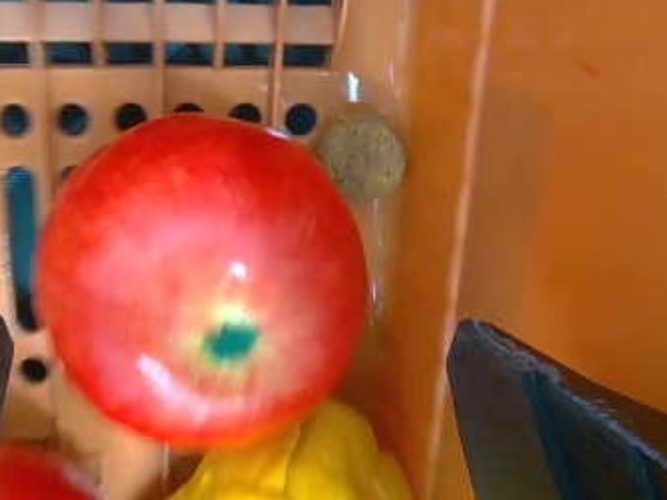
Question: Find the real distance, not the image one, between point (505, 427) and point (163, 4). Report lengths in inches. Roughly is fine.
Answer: 6 in.

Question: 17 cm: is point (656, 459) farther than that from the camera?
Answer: No.

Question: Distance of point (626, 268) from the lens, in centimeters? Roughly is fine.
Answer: 14 cm.

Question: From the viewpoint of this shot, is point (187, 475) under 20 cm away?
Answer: No.

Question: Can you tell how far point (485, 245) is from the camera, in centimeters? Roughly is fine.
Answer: 18 cm.

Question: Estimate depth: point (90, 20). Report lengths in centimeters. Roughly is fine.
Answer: 20 cm.

